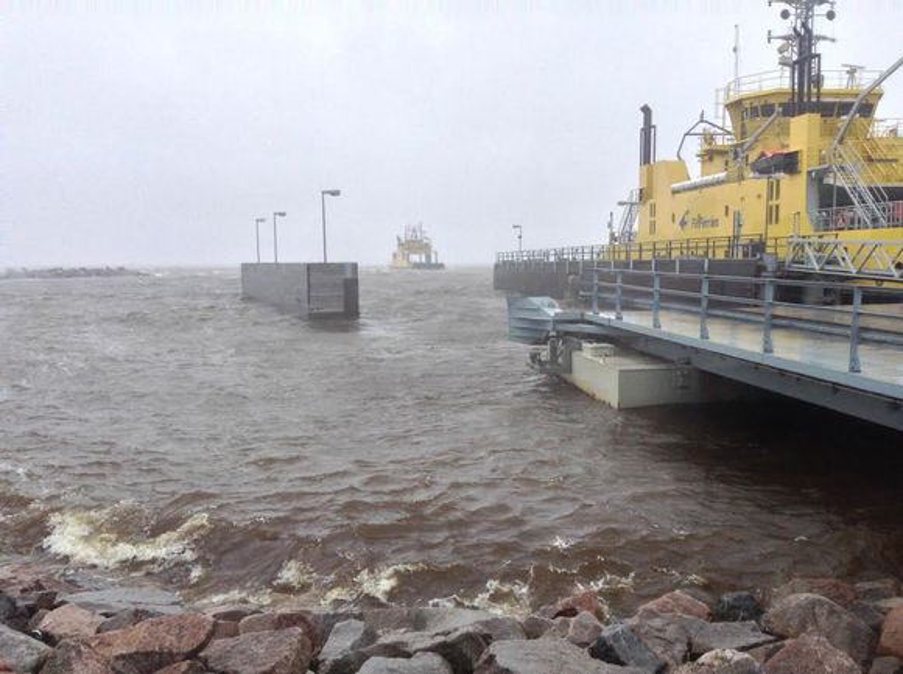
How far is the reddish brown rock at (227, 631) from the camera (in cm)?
490.2
